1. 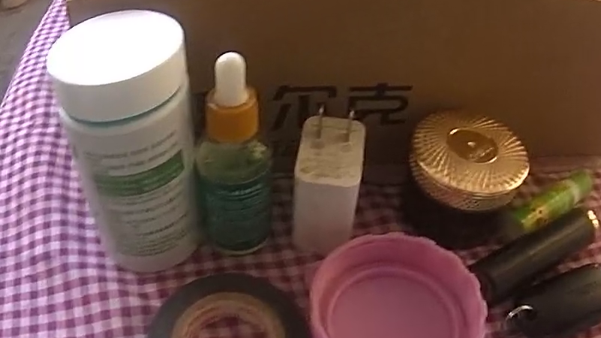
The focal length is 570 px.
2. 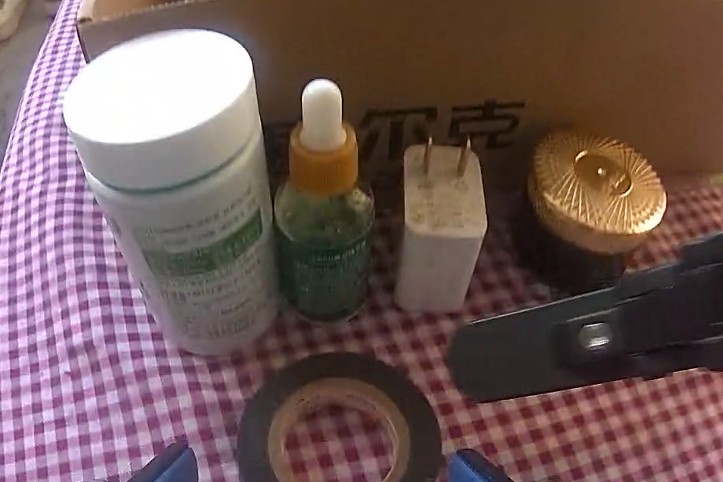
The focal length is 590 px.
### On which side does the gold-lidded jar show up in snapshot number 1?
right

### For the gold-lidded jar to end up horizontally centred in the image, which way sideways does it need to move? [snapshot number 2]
left

